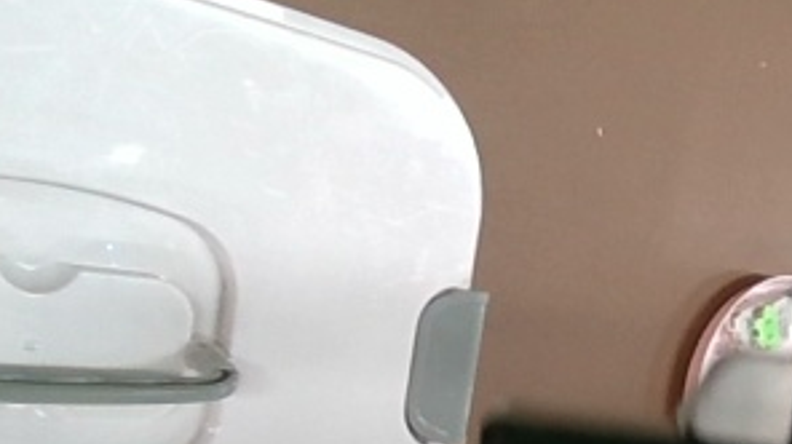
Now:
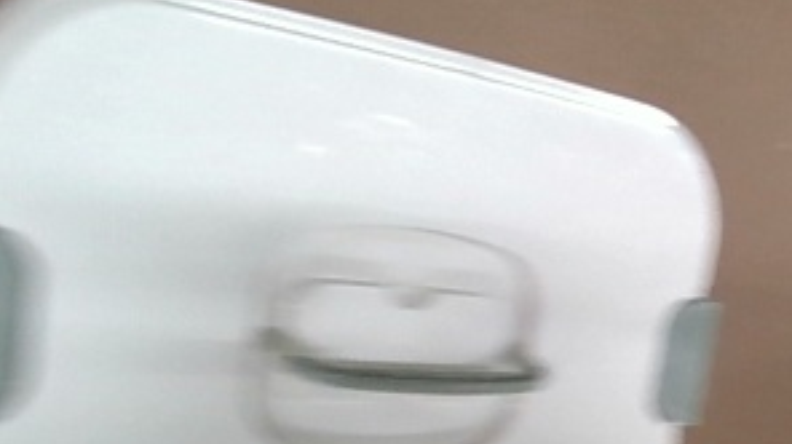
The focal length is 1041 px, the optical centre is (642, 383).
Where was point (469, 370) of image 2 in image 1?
[134, 376]
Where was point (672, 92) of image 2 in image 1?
[461, 63]
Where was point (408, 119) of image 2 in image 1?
[14, 25]
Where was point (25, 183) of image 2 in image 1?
out of view
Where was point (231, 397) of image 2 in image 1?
out of view
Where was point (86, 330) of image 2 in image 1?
out of view
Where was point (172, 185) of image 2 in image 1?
out of view
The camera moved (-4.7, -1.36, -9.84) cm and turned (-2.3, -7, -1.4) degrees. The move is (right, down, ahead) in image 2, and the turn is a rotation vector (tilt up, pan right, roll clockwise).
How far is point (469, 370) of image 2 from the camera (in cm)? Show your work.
In image 1: (134, 376)
Lens distortion: small
Without the rotation = (134, 376) rotated by (2.3, 7, 1.4) degrees = (284, 325)
Shift in x = 284 - 469 = -185 px
Pixels from centre = 284 - 642 = -358 px
Depth = (focal length · move right - pixels from centre · move ahead) / shift = (1041 · (-4.7) - (-358) · (-9.84)) / (-185) = (-4892.7 - 3522.72) / (-185) = -8415.42 / (-185) = 45.5 cm
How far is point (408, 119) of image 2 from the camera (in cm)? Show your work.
In image 1: (14, 25)
Lens distortion: too large to triangulate
Depth by eye ≈ 40.3 cm
